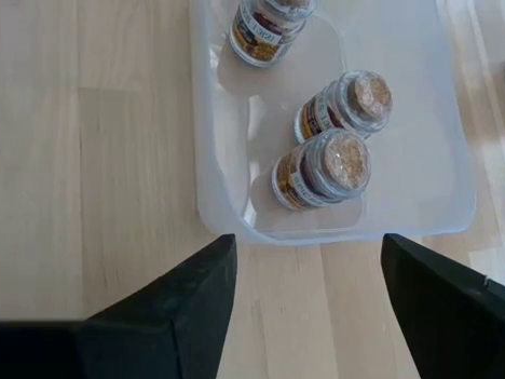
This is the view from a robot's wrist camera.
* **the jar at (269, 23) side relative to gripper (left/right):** left
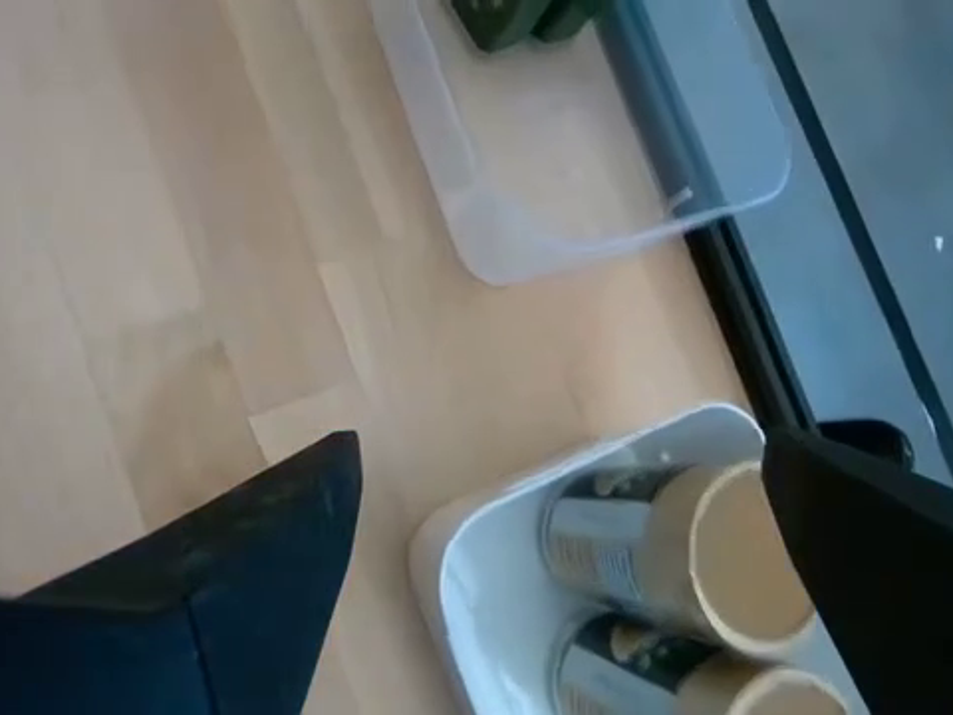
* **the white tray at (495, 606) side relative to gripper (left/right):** left
